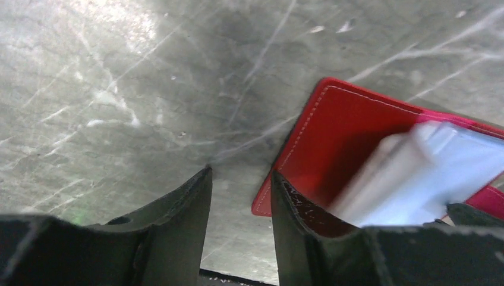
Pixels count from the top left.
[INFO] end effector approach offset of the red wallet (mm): 17
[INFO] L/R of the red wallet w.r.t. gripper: right
